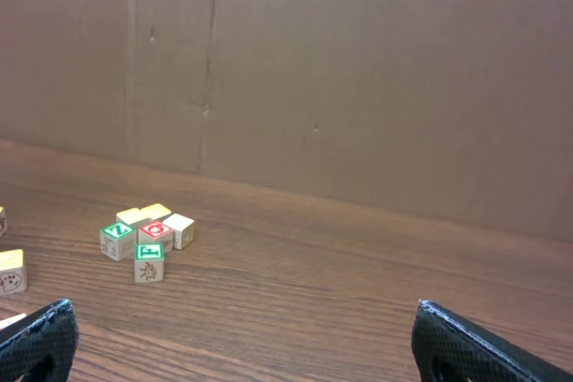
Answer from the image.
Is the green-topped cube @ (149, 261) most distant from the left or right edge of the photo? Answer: Right
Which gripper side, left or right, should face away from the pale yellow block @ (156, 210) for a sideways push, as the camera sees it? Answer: Right
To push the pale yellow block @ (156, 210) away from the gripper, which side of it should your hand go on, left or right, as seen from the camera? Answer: Right
